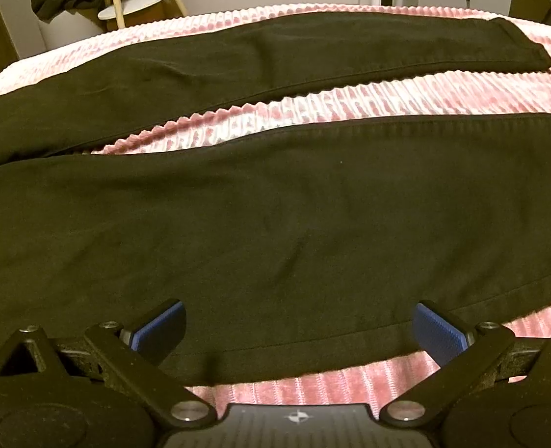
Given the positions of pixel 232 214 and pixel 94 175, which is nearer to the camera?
pixel 232 214

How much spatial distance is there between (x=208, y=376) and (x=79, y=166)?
23.3 cm

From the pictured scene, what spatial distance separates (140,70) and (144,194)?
0.220 metres

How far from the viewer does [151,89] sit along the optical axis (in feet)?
1.247

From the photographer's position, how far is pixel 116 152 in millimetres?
320

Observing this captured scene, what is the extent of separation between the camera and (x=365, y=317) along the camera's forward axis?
0.643 ft

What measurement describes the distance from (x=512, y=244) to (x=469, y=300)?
0.193 ft

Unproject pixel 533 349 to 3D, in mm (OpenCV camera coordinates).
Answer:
(66, 33, 73)

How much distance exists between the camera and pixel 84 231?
0.849ft

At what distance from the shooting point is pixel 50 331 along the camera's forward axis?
20.5cm

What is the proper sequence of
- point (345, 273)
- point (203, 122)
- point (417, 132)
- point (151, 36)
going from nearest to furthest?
point (345, 273) < point (417, 132) < point (203, 122) < point (151, 36)

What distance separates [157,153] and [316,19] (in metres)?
0.289

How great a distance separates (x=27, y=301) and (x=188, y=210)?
0.145 meters

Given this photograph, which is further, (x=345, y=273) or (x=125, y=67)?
(x=125, y=67)

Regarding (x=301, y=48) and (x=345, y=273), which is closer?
(x=345, y=273)

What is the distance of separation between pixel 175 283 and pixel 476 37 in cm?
45.0

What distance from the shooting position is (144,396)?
0.063m

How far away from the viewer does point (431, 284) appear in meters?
0.205

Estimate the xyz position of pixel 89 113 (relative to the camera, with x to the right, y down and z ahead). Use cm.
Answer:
(-21.7, -12.5, 37.0)

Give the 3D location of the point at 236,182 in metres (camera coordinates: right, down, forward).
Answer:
(-0.029, -0.031, 0.268)

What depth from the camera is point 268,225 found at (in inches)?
9.47

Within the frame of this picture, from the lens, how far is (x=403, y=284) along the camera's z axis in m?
0.206

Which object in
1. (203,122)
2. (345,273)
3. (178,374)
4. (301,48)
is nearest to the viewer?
(178,374)
